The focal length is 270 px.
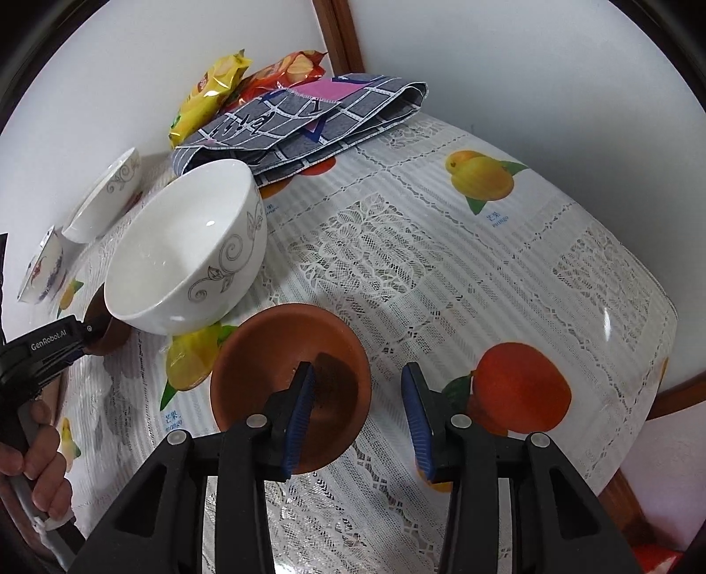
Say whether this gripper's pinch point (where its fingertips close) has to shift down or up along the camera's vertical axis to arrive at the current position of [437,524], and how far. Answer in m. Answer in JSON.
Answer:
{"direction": "down", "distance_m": 0.061}

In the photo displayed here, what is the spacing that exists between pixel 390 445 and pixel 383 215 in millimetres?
138

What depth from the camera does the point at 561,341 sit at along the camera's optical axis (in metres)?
0.112

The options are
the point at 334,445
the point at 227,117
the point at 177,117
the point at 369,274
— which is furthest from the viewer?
the point at 177,117

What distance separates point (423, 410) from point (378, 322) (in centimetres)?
6.2

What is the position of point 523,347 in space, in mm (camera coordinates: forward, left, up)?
(117, -82, -23)

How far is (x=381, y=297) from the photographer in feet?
0.476

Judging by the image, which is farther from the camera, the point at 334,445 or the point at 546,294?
the point at 546,294

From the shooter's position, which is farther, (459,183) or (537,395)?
(459,183)

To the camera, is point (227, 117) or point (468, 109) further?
point (468, 109)

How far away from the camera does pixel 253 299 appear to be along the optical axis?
16.0 centimetres

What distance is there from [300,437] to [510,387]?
0.314 feet

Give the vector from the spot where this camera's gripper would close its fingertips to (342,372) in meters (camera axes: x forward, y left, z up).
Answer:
(-0.018, 0.008, 0.007)

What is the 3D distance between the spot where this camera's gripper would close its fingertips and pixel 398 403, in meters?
0.023

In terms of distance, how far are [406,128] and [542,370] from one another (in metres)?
0.241

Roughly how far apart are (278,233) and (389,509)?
0.182m

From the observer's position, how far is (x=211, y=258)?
0.104 m

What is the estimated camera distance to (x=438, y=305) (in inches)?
5.40

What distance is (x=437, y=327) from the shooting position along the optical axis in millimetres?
132

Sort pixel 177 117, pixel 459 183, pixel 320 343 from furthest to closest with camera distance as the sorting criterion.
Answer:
pixel 177 117
pixel 459 183
pixel 320 343

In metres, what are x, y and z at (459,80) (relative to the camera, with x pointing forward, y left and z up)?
(0.279, -0.147, 0.321)

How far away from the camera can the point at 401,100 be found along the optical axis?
21.1 cm

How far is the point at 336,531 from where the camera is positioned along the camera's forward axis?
9.1 centimetres

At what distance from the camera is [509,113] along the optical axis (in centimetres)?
25.2

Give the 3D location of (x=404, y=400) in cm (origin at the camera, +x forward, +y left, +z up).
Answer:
(10.6, -1.9, -4.0)

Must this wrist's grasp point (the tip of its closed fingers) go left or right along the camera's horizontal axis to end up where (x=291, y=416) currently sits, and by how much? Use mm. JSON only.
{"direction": "left", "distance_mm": 22}

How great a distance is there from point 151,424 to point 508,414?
0.689 feet
